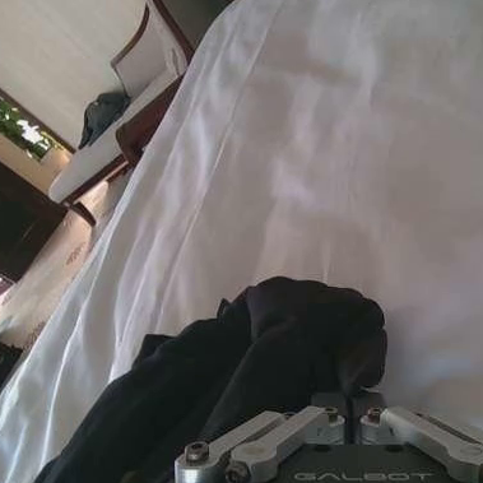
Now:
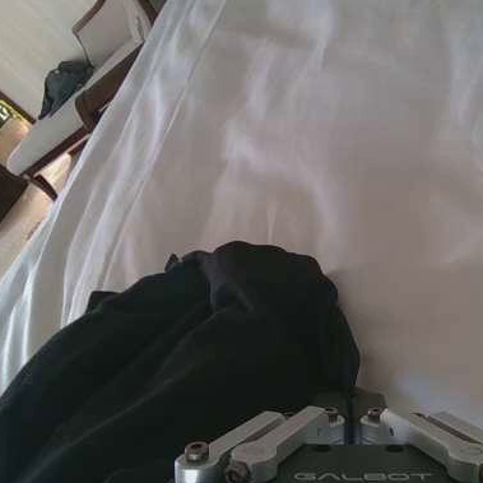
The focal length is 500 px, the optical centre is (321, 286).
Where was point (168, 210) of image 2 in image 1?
[219, 248]
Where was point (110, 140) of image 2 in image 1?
[154, 175]
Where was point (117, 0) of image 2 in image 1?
[154, 33]
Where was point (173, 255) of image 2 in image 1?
[225, 300]
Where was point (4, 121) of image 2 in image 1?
[46, 151]
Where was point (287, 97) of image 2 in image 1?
[335, 135]
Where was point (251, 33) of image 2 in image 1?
[293, 70]
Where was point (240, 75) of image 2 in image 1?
[284, 112]
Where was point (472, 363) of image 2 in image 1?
out of view
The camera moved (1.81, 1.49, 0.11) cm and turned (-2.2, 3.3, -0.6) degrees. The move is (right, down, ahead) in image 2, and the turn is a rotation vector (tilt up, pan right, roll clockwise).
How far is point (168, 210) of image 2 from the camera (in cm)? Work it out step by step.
Match in image 1: (219, 248)
Lens distortion: small
Without the rotation = (219, 248) rotated by (2.2, -3.3, 0.6) degrees = (189, 227)
Shift in x = 189 − 168 = 21 px
Pixels from centre = 189 − 321 = -132 px
Depth = (focal length × move right − pixels from centre × move ahead) ÷ shift = (500 × 1.81 − (-132) × 0.11) ÷ 21 = (905 − (-14.52)) ÷ 21 = 919.52 ÷ 21 = 43.8 cm
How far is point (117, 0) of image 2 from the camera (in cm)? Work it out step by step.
Match in image 1: (154, 33)
Lens distortion: small
Without the rotation = (154, 33) rotated by (2.2, -3.3, 0.6) degrees = (120, 1)
Shift in x = 120 − 117 = 3 px, too small to triangulate
Depth by eye ≈ 308.8 cm
